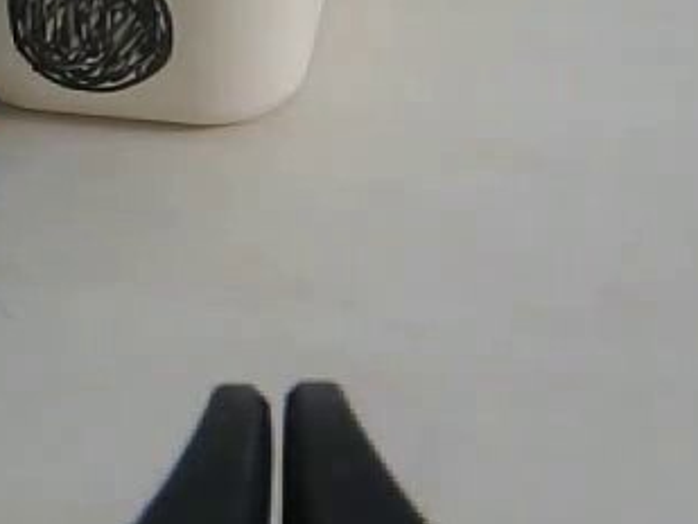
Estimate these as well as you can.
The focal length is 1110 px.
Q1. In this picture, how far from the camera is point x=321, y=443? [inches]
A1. Looks like 4.0in.

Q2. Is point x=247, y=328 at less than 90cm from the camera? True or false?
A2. True.

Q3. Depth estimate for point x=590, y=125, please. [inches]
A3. It's 19.3in away.

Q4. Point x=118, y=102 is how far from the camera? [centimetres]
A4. Close to 46.4cm.

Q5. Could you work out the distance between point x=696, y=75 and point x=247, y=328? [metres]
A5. It's about 0.269m.

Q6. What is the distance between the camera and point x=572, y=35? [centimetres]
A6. Close to 55.5cm.

